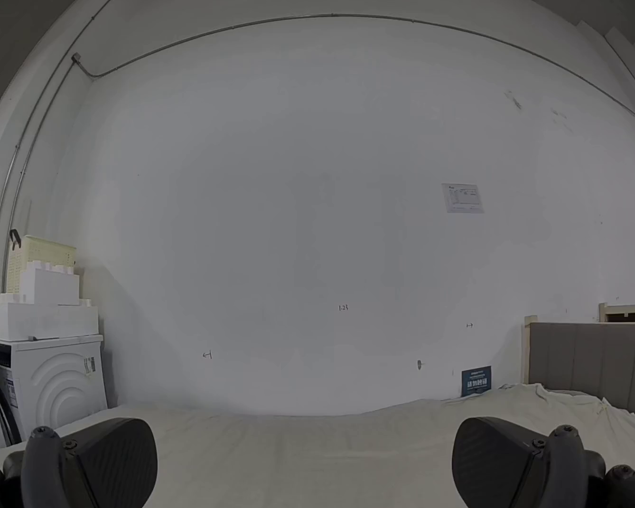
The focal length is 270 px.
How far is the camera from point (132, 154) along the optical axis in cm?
137.6

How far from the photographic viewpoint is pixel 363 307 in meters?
1.151

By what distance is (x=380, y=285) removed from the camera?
3.846 ft

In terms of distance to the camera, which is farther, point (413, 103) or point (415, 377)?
point (413, 103)

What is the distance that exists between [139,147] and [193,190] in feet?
1.935

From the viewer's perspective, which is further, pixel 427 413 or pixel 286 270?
pixel 286 270

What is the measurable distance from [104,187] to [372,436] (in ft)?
6.430

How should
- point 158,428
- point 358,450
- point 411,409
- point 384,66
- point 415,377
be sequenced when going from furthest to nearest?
point 384,66 → point 415,377 → point 411,409 → point 158,428 → point 358,450

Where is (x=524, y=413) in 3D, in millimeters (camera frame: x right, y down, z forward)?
(750, 530, 651)

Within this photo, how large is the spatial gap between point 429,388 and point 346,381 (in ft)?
1.297

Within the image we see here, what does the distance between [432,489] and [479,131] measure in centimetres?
173.4

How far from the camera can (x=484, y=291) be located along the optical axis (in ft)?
3.790

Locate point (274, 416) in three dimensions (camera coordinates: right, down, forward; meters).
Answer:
(-0.178, 0.680, 0.984)

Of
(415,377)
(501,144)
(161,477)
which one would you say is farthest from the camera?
(501,144)

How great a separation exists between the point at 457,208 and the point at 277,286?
38.06 inches

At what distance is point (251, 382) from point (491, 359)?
116.6 cm

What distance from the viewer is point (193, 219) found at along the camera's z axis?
4.142 feet

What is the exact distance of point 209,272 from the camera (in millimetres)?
1203

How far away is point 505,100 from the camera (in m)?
1.418

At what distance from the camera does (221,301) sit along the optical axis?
1172 millimetres

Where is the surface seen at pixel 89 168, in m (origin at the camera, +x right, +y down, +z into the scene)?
(-1.555, -0.658, 1.375)

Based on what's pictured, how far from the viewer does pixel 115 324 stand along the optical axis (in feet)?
3.806

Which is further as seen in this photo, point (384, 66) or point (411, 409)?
point (384, 66)
